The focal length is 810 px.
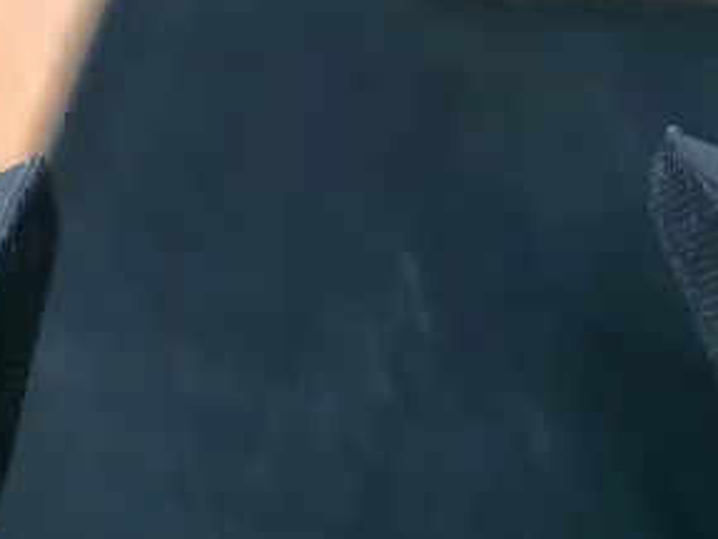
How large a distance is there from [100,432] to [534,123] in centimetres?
26.5

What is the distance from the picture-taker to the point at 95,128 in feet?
1.46

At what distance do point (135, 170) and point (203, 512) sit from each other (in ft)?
0.60

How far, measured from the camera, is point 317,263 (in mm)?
401

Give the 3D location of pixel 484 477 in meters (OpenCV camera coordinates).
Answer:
(0.052, 0.087, 0.354)

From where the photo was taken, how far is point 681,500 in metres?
0.35

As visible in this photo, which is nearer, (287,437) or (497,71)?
(287,437)

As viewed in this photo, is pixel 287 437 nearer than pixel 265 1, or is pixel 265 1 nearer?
pixel 287 437

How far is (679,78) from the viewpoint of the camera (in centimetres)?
42.4

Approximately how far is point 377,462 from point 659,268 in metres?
0.16

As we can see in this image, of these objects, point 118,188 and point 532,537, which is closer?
point 532,537

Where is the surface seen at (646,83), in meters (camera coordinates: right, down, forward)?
(0.149, -0.097, 0.425)

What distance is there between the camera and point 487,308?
1.261 ft

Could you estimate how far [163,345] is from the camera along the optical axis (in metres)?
0.39

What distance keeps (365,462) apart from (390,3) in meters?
0.26

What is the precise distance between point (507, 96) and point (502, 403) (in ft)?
0.54

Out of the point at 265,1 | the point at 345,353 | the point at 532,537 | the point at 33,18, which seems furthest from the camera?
the point at 33,18

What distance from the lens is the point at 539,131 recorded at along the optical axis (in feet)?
1.38

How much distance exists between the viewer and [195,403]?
1.239 feet

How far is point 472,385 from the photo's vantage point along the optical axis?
37.0 centimetres

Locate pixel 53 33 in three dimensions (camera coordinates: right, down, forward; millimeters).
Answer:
(-597, -460, 1495)

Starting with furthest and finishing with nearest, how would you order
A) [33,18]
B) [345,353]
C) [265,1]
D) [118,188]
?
[33,18] → [265,1] → [118,188] → [345,353]

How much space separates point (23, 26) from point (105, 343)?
4.407 feet
